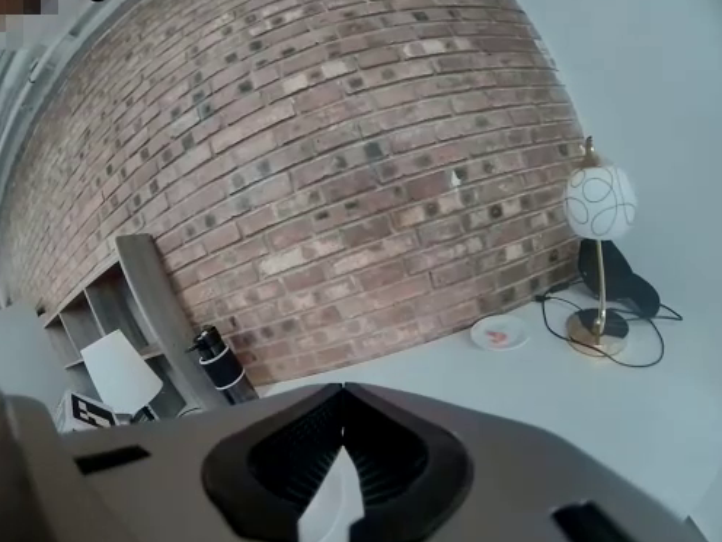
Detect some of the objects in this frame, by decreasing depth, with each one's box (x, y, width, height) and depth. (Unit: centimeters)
black cylindrical bottle: [191, 326, 68, 78]; 51.1 cm
black cap: [189, 325, 37, 35]; 51.0 cm
white plate: [470, 315, 58, 36]; 48.7 cm

